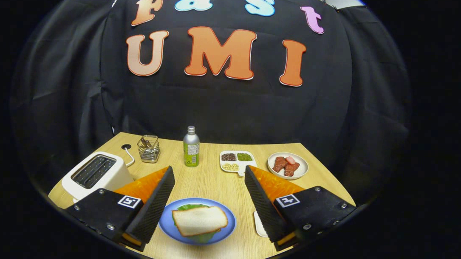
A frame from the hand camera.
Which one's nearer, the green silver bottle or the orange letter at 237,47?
the green silver bottle

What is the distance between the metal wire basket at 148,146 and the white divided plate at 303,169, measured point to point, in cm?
66.6 centimetres

